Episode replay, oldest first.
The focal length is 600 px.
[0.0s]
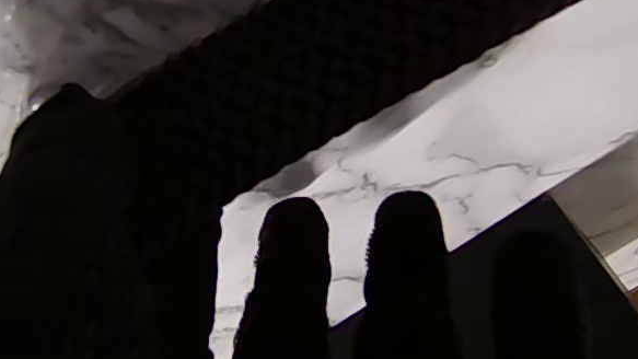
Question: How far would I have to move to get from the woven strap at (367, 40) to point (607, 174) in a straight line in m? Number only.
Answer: 0.200

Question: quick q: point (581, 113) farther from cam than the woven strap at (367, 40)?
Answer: yes

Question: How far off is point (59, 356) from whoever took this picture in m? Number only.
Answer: 0.058

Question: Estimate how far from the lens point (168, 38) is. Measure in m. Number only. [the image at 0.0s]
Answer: 0.109

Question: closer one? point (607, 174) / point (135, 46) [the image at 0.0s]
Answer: point (135, 46)

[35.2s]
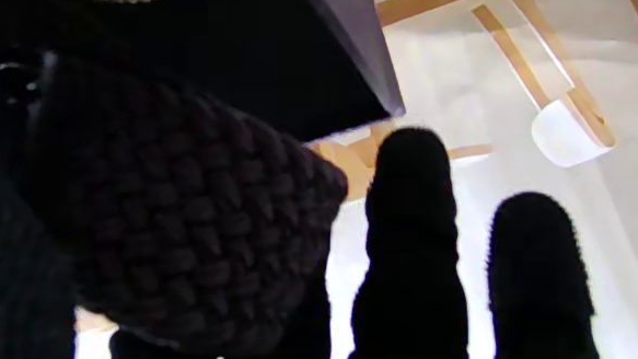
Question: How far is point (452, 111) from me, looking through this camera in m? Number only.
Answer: 0.459

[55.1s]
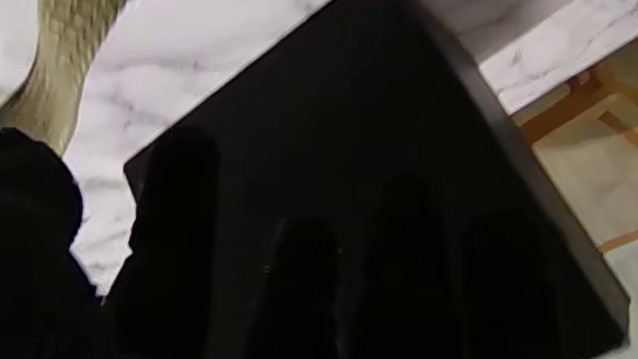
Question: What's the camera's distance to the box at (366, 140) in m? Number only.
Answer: 0.212

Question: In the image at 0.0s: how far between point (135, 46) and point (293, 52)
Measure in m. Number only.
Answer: 0.030

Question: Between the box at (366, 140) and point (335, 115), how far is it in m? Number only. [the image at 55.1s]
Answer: 0.015

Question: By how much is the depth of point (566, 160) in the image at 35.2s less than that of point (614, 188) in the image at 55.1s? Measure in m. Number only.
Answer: 0.124

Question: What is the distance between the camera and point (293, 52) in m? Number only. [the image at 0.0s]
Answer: 0.106

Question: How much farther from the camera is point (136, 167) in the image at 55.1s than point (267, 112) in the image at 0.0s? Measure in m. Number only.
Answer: 0.153

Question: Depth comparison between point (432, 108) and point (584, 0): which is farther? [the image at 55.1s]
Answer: point (584, 0)

